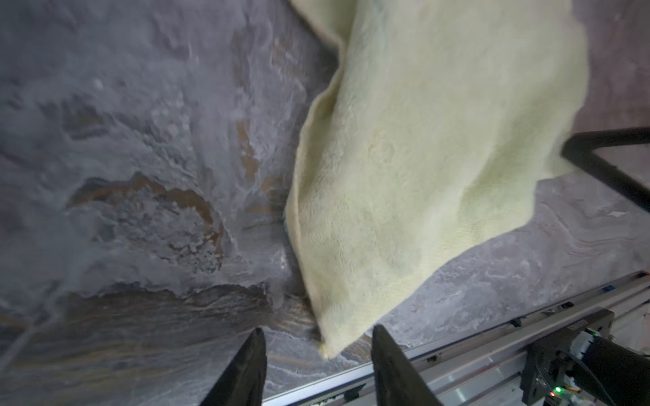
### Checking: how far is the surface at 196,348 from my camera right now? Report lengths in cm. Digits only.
10.1

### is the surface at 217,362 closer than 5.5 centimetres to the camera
No.

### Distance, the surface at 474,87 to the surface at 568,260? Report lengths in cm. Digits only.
24.6

